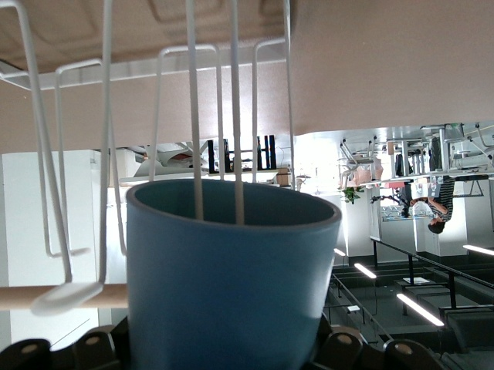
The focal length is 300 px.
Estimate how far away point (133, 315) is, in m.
0.093
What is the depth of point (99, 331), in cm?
11.2
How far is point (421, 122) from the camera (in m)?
0.542
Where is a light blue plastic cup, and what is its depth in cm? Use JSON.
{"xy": [227, 296], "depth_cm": 7.7}
